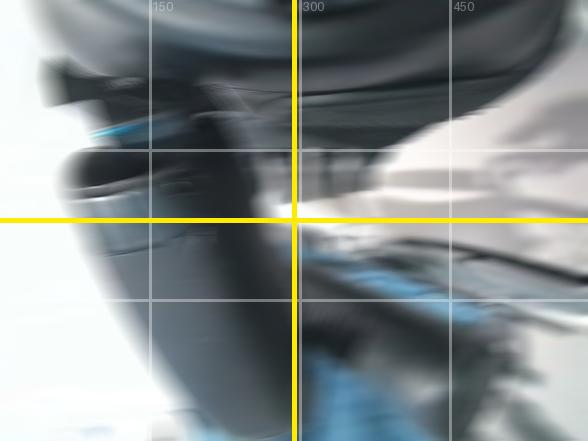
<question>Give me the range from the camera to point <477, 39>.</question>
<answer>44 mm</answer>
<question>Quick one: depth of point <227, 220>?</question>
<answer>69 mm</answer>
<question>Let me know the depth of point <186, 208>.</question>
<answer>62 mm</answer>
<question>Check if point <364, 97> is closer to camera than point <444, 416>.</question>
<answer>yes</answer>
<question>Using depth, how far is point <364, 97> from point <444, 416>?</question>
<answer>88 mm</answer>
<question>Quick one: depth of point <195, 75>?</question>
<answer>51 mm</answer>
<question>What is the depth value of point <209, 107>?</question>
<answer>65 mm</answer>
